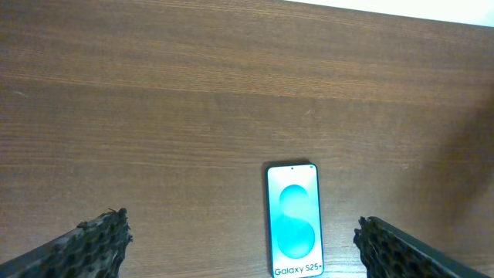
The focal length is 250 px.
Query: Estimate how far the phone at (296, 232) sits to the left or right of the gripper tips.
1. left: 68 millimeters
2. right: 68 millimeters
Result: 2. right: 68 millimeters
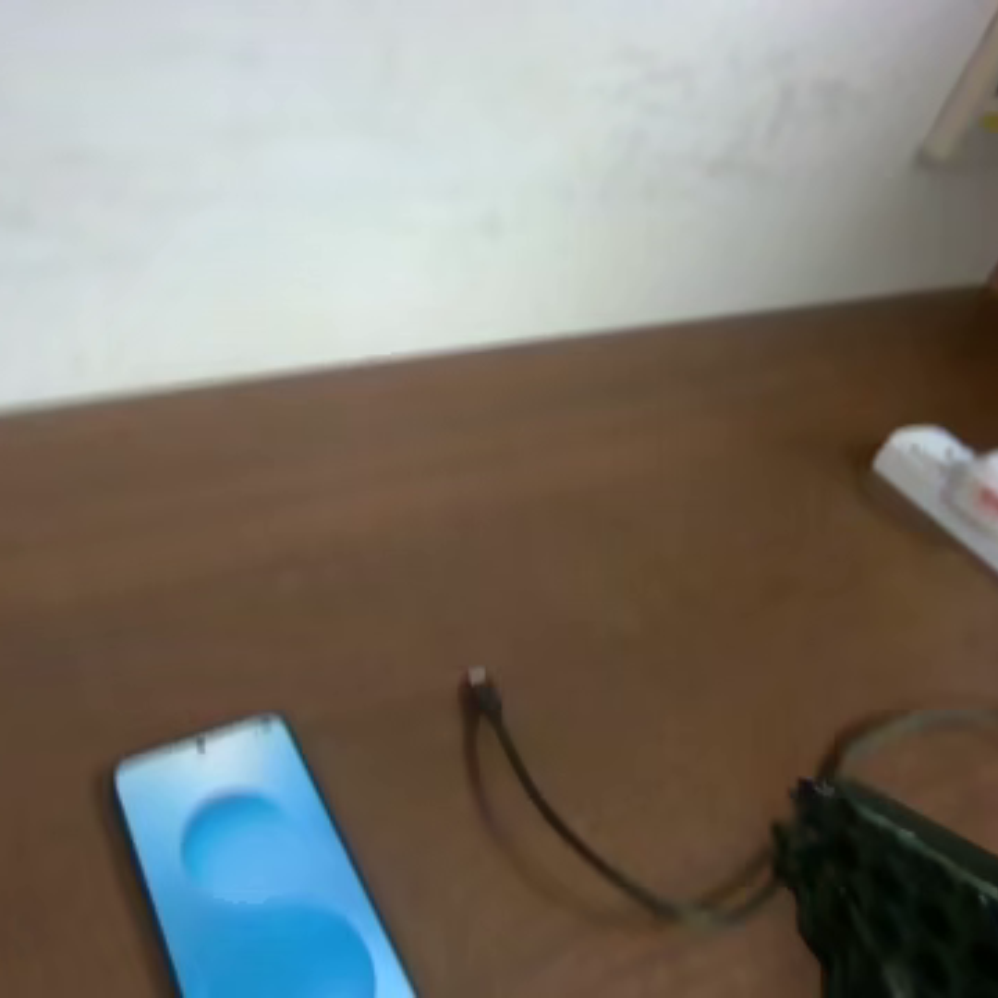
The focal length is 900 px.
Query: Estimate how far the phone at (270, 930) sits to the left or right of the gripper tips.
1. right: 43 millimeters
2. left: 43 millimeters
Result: 2. left: 43 millimeters
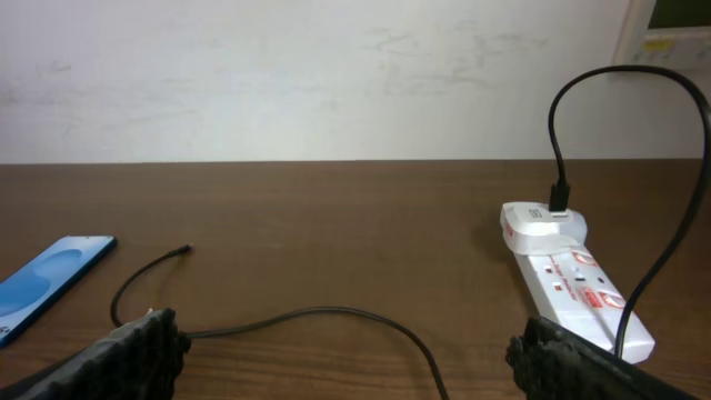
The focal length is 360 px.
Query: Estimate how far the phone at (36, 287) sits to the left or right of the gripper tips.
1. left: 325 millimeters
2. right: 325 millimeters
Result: 1. left: 325 millimeters
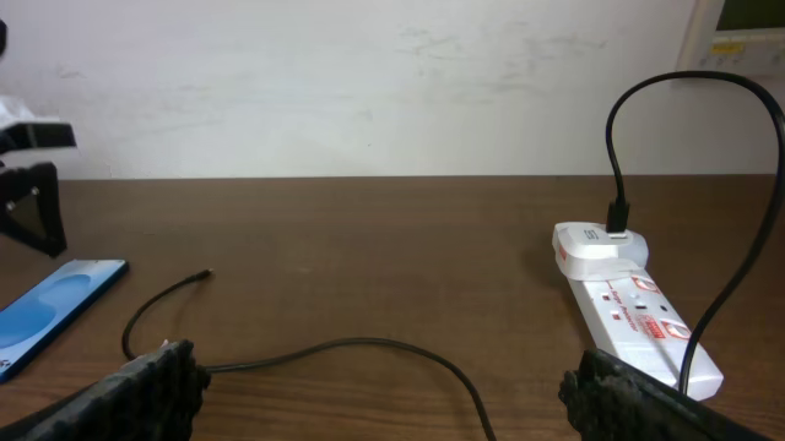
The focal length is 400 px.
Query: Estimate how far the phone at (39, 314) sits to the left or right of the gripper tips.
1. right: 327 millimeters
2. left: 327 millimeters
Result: 2. left: 327 millimeters
